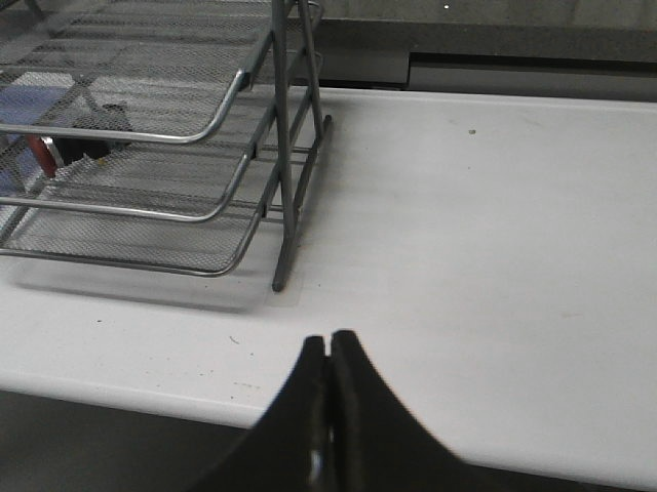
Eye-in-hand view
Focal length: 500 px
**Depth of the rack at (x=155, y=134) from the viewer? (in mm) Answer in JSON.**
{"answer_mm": 334}

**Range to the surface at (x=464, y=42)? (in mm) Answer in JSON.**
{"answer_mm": 618}

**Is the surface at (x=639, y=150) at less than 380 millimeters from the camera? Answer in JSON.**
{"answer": false}

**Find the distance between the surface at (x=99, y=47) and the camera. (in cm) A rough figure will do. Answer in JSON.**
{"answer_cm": 45}

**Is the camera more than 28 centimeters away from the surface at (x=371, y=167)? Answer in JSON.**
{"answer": true}

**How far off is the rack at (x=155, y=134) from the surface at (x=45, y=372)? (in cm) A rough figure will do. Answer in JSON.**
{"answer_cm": 21}

